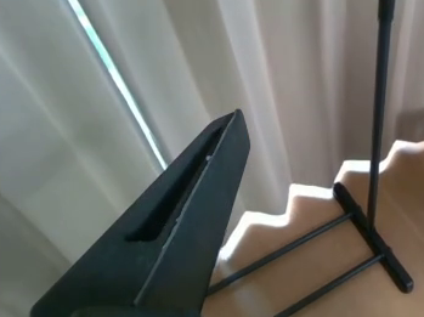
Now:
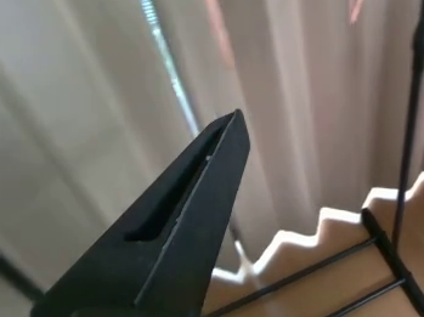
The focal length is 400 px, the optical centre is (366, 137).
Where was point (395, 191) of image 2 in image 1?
[368, 163]
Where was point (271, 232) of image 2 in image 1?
[237, 214]
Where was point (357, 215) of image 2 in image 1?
[329, 190]
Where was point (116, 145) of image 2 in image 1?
[34, 125]
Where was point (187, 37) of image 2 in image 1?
out of view
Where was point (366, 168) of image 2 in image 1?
[336, 143]
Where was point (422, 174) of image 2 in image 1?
[396, 143]
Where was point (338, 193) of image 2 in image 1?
[307, 171]
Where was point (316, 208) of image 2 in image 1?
[284, 186]
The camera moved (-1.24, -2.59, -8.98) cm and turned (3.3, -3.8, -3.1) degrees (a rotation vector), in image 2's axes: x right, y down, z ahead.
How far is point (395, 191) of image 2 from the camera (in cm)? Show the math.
Same point in image 1: (368, 163)
Lens distortion: small
Corrected for the turn = (368, 163) rotated by (-3.3, 3.8, 3.1) degrees = (393, 187)
Disparity in y = 187 − 191 = -4 px, too small to triangulate
Estimated depth ≈ 146.4 cm
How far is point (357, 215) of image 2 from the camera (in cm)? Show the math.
Same point in image 1: (329, 190)
Lens distortion: small
Corrected for the turn = (329, 190) rotated by (-3.3, 3.8, 3.1) degrees = (352, 212)
Disparity in x = 352 − 357 = -5 px, too small to triangulate
Estimated depth ≈ 139.5 cm
